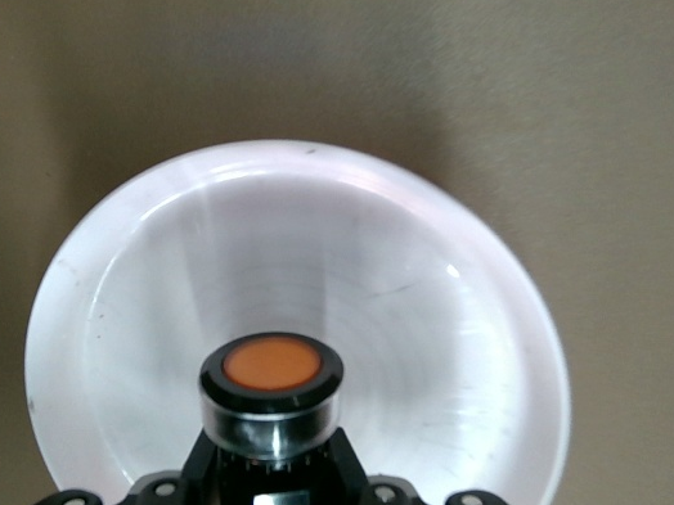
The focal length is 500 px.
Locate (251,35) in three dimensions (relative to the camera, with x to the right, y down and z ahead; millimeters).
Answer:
(-27, -68, 158)

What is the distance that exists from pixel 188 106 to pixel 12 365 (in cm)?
12.8

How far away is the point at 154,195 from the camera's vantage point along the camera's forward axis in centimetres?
15.8

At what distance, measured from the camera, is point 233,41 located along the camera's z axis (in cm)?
15.9

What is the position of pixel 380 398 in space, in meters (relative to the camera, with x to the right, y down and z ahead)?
(0.016, 0.053, 0.180)

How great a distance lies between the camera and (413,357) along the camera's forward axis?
0.575ft

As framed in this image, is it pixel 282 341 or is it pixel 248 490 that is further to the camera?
pixel 282 341

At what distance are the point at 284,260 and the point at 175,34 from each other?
0.266ft

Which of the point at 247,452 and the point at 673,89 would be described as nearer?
the point at 247,452

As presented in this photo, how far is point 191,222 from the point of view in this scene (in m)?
0.167

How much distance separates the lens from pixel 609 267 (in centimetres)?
16.6

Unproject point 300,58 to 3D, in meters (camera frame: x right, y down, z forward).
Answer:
(-0.012, -0.061, 0.158)

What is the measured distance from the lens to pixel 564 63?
0.153 m

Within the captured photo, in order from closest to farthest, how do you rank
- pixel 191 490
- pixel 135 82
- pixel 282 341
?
pixel 191 490
pixel 282 341
pixel 135 82

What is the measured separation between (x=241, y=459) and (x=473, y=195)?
0.350ft

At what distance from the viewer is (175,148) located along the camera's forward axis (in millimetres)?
168

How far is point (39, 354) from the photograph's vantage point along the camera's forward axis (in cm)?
17.2

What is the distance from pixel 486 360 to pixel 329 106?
10.0cm

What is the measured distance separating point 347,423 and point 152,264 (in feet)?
0.302

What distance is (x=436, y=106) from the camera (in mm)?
159

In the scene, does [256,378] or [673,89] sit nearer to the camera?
[256,378]

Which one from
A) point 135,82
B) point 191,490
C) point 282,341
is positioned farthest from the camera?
point 135,82

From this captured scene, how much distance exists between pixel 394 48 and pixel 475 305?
0.281ft
